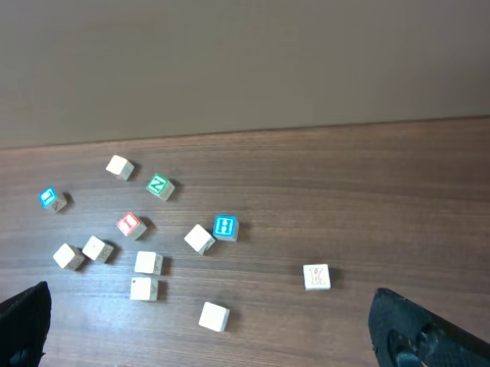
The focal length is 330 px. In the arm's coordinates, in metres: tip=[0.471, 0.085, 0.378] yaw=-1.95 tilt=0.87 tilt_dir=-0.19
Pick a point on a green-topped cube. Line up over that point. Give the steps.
Green-topped cube: pixel (159, 187)
Going straight down, the gripper lands at: (274, 324)
Error right in the image ~ -0.165 m
Error up in the image ~ 0.200 m
Image right, in the arm's axes = (cos(yaw), sin(yaw)) = (cos(-1.95), sin(-1.95)) = (-0.370, -0.929)
Image up, in the arm's axes = (-sin(yaw), cos(yaw)) = (0.929, -0.370)
Move = error right * image right + error up * image up = -0.165 * (-0.370, -0.929) + 0.200 * (0.929, -0.370) = (0.247, 0.079) m
New position = tip + move = (0.471, 0.085) + (0.247, 0.079) = (0.718, 0.164) m
Distance to move = sqrt(0.247**2 + 0.079**2) = 0.259 m
Already lined up (within 0.02 m)? 0.259 >= 0.02, so no
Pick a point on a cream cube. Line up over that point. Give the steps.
Cream cube: pixel (214, 316)
Going straight down, the gripper lands at: (274, 324)
Error right in the image ~ -0.074 m
Error up in the image ~ 0.009 m
Image right, in the arm's axes = (cos(yaw), sin(yaw)) = (cos(-1.95), sin(-1.95)) = (-0.370, -0.929)
Image up, in the arm's axes = (-sin(yaw), cos(yaw)) = (0.929, -0.370)
Move = error right * image right + error up * image up = -0.074 * (-0.370, -0.929) + 0.009 * (0.929, -0.370) = (0.036, 0.065) m
New position = tip + move = (0.471, 0.085) + (0.036, 0.065) = (0.507, 0.150) m
Distance to move = sqrt(0.036**2 + 0.065**2) = 0.074 m
Already lined up (within 0.02 m)? 0.074 >= 0.02, so no
